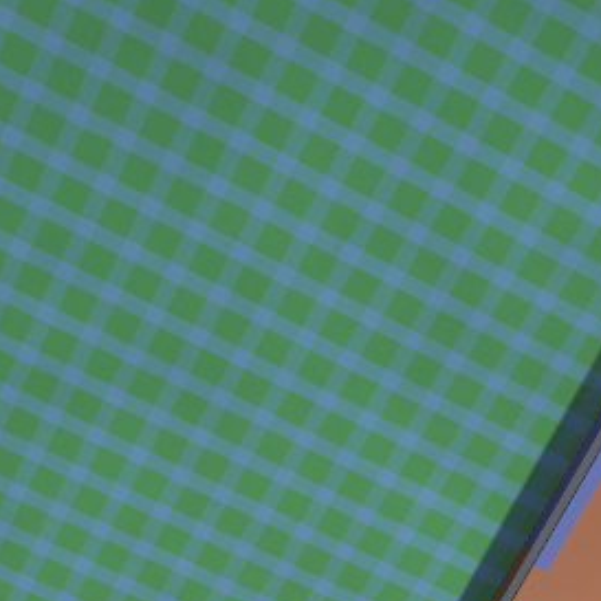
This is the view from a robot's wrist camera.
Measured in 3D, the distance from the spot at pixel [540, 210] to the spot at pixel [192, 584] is 0.133 metres.
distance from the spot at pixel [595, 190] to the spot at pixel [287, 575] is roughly 0.127 metres
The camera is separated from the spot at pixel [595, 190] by 0.226 metres.
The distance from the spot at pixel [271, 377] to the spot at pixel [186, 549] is 0.053 metres.
